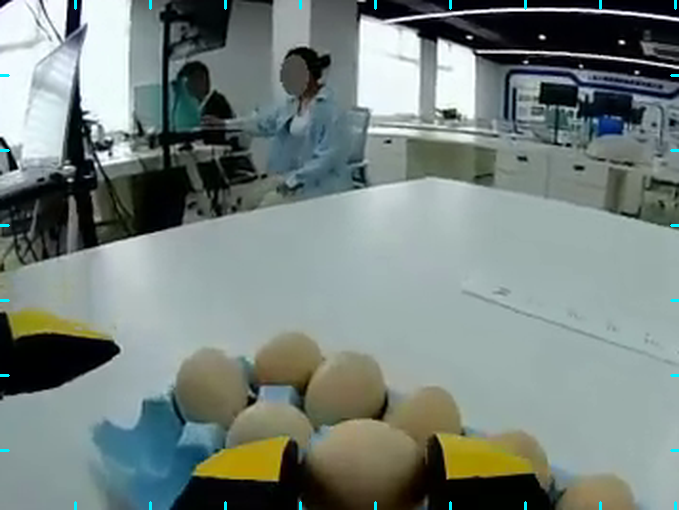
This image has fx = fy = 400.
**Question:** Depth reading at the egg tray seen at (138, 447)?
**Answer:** 18 cm

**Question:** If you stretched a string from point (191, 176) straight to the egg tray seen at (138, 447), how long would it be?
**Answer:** 209 cm

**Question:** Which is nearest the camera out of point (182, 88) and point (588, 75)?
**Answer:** point (182, 88)

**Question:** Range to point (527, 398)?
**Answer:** 25 cm

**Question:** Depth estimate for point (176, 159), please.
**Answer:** 192 cm

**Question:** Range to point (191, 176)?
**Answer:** 208 cm

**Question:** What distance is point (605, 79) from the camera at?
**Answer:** 521 cm

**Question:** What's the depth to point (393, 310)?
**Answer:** 38 cm

